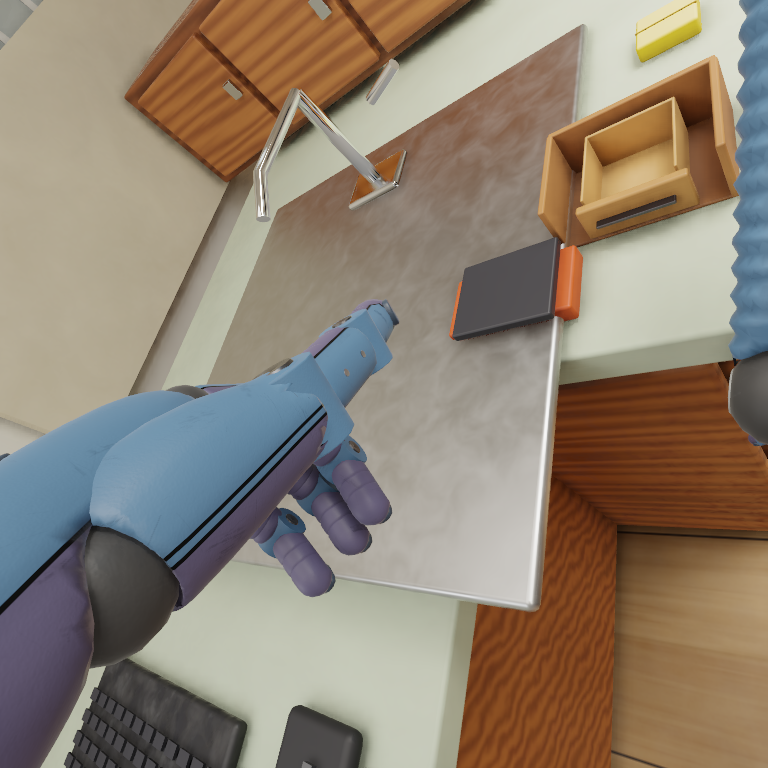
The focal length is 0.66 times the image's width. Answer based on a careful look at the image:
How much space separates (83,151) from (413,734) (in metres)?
1.994

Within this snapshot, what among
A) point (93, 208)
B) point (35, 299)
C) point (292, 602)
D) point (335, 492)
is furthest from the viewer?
point (93, 208)

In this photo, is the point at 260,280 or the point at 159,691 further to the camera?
the point at 260,280

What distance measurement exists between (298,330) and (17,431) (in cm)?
107.4

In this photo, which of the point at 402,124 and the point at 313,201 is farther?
the point at 313,201

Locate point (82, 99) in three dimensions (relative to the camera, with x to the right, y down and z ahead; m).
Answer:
(-1.056, -0.996, 1.807)

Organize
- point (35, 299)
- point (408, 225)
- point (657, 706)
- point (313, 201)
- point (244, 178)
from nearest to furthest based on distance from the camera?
point (408, 225) < point (657, 706) < point (313, 201) < point (35, 299) < point (244, 178)

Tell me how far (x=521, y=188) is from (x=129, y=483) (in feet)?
3.013

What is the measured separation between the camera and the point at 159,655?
1.216 m

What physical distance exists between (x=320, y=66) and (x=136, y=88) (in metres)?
0.740

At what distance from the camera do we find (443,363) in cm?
81.2

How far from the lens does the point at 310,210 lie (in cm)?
146.4

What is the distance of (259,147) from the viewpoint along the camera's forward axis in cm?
193.7

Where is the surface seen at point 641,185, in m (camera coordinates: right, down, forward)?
(0.329, -0.254, 0.660)

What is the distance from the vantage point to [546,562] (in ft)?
3.603

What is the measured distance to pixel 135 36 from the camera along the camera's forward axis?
1.987 metres

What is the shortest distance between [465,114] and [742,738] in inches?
57.44

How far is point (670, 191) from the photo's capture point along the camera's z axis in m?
0.648

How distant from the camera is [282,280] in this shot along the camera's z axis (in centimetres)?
136.9

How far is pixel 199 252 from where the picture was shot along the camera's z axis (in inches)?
85.11

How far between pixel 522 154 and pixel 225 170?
1.524m

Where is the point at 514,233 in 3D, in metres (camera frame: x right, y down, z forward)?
(0.213, -0.246, 0.843)

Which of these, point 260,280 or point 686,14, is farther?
point 260,280
